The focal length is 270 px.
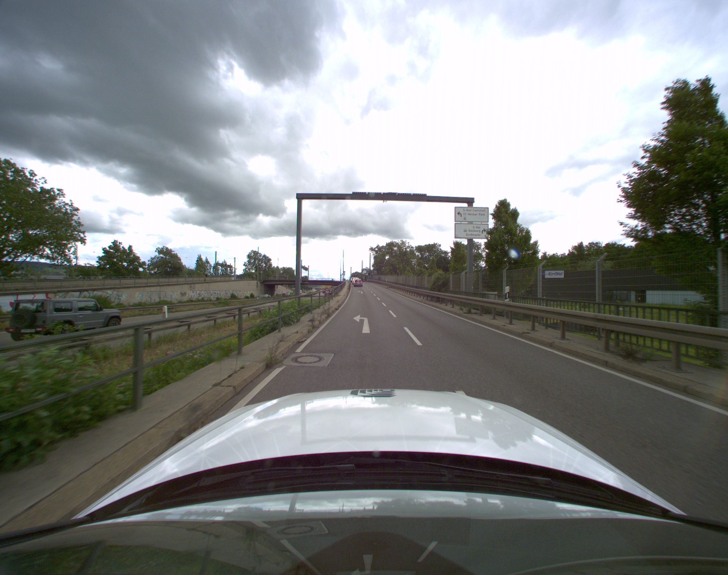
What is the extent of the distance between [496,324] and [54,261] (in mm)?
52332

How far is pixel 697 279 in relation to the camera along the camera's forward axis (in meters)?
5.21

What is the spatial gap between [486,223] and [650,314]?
1177 centimetres

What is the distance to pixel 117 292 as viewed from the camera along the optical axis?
38.0m

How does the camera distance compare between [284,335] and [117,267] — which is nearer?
[284,335]

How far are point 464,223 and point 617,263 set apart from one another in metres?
11.3

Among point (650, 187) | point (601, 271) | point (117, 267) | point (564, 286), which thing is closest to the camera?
point (650, 187)

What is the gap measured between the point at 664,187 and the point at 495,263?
24.6 feet

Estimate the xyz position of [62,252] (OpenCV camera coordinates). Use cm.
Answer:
(-3985, -428, 3540)

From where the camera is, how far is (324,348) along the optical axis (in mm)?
6675

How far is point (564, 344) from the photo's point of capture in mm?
6666

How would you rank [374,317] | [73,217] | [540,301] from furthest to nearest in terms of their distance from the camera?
1. [73,217]
2. [374,317]
3. [540,301]

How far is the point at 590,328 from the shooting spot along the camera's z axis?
7527 mm

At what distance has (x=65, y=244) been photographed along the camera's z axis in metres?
34.4

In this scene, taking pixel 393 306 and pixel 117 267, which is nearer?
pixel 393 306

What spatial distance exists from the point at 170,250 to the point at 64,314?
206 ft

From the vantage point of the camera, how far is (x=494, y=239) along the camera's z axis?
43.4ft

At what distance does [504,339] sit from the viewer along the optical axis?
7676mm

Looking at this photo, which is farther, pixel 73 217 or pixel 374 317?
pixel 73 217

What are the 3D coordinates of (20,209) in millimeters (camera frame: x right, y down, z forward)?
(-41171, -8855, 32181)

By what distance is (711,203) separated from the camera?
181 inches

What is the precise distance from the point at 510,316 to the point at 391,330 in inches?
213

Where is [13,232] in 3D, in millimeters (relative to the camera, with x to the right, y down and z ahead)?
(-44364, -6555, 33956)
